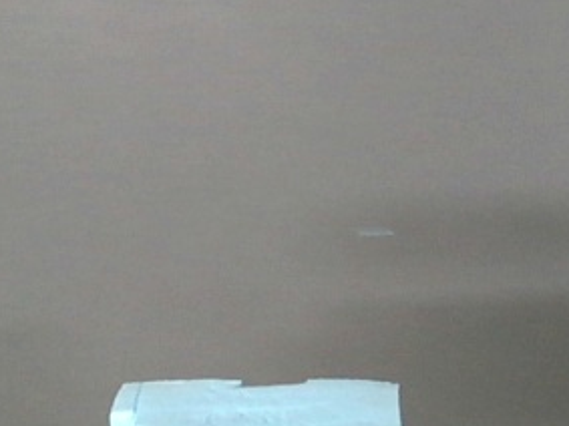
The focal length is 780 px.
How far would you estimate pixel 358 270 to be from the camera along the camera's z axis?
1.341 feet

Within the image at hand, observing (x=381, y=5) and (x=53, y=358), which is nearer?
(x=381, y=5)

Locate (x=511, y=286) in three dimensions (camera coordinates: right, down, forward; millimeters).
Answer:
(119, 39, 406)

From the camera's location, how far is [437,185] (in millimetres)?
398

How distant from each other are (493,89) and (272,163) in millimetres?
117

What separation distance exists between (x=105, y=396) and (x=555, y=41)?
30.2cm

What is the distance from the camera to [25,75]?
1.314 feet

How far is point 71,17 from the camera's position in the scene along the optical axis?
39.4 cm

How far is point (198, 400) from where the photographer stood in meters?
0.151

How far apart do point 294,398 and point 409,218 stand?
0.261 meters

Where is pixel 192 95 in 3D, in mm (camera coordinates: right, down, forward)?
(-47, -59, 397)

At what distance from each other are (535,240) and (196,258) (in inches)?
6.99

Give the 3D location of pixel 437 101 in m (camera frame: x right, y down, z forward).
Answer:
(0.077, -0.056, 0.391)

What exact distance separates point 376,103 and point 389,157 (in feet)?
0.092

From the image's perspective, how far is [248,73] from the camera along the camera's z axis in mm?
394

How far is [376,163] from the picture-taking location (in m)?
0.398

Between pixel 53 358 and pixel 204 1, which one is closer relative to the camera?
pixel 204 1

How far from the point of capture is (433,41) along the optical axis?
0.385 meters

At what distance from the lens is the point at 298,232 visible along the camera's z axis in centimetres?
40.7
